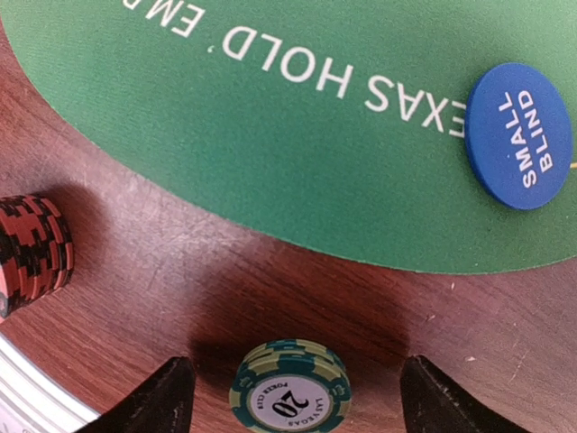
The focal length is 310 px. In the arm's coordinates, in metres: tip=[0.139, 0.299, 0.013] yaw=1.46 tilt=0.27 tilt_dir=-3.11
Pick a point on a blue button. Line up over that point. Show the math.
Blue button: pixel (517, 122)
Spot straight below the gripper: (298, 378)
Error right in the image: about 0.070 m
Error up in the image: about 0.084 m
Image right, in the arm's axes = (cos(yaw), sin(yaw)) = (cos(1.46), sin(1.46)) = (0.111, 0.994)
Image up, in the arm's axes = (-sin(yaw), cos(yaw)) = (-0.994, 0.111)
Move = error right * image right + error up * image up = 0.070 * (0.111, 0.994) + 0.084 * (-0.994, 0.111) = (-0.076, 0.079) m
Goal = tip + move = (0.139, 0.299) + (-0.076, 0.079) = (0.063, 0.378) m
Distance to move = sqrt((-0.076)^2 + 0.079^2) = 0.110 m
Lined up already (within 0.02 m)? 0.110 >= 0.02, so no
